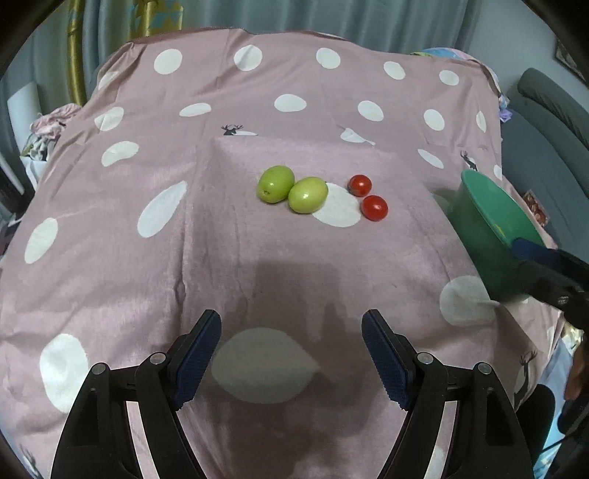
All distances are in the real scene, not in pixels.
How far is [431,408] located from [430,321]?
157 mm

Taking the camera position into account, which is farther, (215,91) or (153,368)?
(215,91)

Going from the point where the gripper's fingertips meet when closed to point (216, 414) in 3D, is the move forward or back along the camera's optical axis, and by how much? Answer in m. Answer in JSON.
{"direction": "back", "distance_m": 0.029}

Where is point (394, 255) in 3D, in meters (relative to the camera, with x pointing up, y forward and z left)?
(-0.004, 0.218, -0.106)

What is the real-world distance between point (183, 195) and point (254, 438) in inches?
7.84

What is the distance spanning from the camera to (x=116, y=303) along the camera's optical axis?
0.139 m

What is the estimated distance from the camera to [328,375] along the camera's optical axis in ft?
0.439

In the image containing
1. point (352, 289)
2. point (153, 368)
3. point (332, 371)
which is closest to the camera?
point (153, 368)

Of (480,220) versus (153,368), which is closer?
(153,368)

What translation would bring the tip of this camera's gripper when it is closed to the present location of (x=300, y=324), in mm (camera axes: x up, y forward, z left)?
(-21, 35, -7)

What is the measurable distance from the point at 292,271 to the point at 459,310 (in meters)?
0.169

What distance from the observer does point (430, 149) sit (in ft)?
1.401

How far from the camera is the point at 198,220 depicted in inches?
6.98

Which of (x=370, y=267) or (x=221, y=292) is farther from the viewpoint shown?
(x=370, y=267)

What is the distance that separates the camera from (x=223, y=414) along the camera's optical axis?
0.103 m

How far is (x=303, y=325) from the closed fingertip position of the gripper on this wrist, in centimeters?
4.2

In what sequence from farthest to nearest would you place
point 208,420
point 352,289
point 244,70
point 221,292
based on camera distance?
point 244,70
point 352,289
point 221,292
point 208,420

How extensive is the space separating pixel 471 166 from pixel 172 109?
29.36 inches

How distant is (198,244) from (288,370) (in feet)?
0.378

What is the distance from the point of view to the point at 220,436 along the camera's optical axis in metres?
0.092

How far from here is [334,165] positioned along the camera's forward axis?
0.926 ft

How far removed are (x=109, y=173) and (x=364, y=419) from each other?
39.3 centimetres

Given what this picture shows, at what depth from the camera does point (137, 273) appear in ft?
0.524

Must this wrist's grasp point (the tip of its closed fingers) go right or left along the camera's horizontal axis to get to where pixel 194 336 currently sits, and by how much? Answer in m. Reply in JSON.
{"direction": "left", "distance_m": 0.041}

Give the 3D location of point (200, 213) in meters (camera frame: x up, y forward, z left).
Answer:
(0.032, 0.182, 0.079)

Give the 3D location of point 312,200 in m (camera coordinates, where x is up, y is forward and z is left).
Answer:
(0.050, 0.219, -0.020)

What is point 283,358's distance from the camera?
0.145 meters
